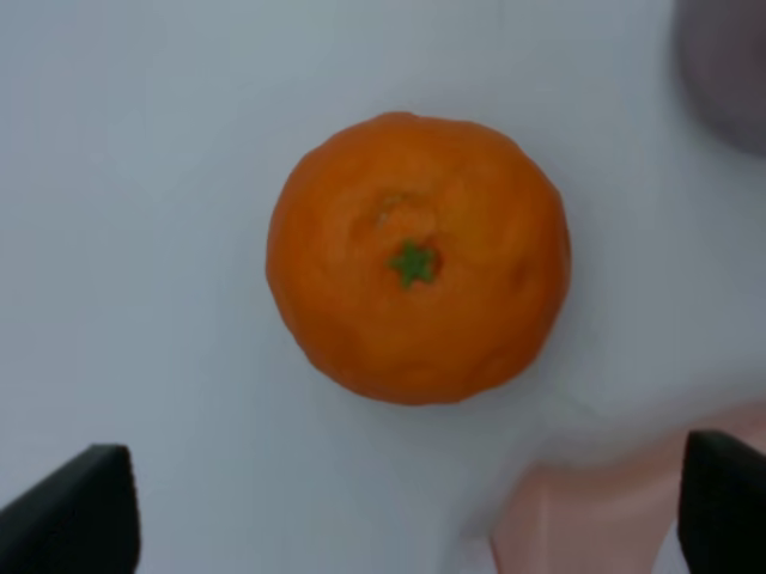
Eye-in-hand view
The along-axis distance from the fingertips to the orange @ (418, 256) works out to 4 cm.
